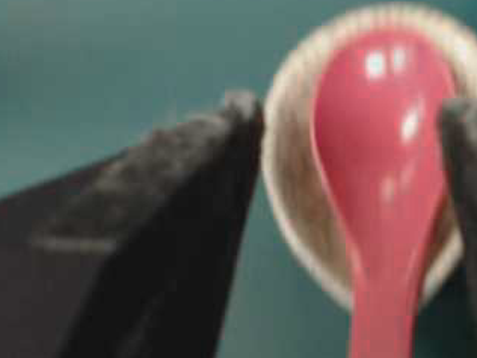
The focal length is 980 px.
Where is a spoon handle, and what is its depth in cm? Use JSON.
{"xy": [385, 304], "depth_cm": 20.4}
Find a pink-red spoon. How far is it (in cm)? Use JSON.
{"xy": [385, 88], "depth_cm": 25.0}
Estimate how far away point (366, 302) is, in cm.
20.6
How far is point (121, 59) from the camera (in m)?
0.31
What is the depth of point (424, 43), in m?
0.25
